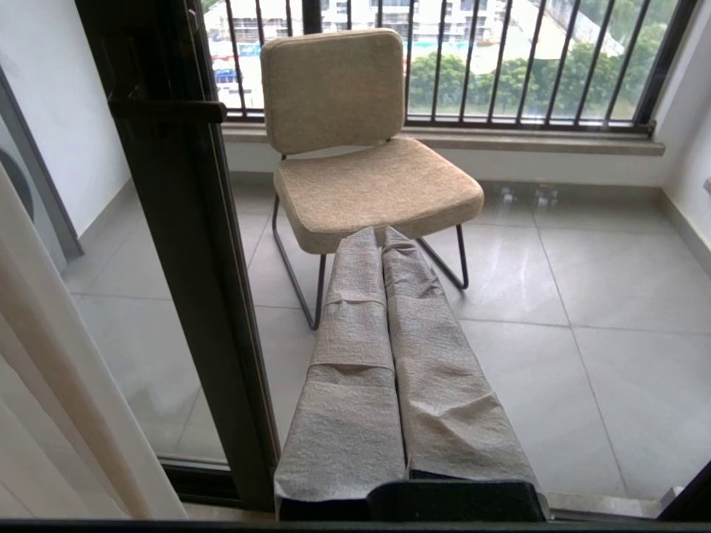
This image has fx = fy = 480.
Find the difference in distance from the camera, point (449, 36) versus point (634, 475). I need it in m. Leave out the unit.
0.75

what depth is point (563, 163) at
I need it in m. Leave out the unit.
2.17

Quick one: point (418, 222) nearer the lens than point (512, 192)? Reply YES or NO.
YES

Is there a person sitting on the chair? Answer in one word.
No

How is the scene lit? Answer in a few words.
Daylight from outside

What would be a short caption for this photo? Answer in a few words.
Covered gripper facing a beige chair

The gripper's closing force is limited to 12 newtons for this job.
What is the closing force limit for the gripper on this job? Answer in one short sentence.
The gripper's closing force is limited to 12 newtons.

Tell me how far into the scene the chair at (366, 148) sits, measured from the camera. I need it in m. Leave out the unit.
1.84

